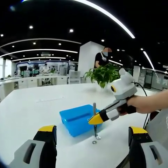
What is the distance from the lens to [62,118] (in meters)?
0.248

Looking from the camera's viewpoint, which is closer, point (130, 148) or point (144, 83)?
point (130, 148)

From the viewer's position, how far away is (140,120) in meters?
0.277

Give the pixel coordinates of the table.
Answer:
(19, 112)

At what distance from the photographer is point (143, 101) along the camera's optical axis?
15.4cm

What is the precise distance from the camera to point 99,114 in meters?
0.196

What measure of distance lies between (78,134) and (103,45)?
4.203m

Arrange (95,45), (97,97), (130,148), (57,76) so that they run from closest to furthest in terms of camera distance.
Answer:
1. (130,148)
2. (97,97)
3. (57,76)
4. (95,45)

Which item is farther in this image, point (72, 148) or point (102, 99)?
point (102, 99)

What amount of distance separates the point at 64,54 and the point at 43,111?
564.4 centimetres

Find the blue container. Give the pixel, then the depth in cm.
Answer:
[75, 119], 31.5 cm

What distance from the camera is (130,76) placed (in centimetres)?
18.9

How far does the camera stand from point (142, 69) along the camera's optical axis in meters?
4.231

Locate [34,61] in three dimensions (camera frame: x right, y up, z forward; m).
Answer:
(-3.881, 1.824, 4.614)

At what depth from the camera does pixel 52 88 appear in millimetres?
886

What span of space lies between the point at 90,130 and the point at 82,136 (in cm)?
5.0

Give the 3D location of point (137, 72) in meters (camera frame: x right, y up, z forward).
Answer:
(3.875, 0.931, 4.423)

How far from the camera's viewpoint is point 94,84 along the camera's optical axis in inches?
52.12

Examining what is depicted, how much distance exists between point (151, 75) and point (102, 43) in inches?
167.02
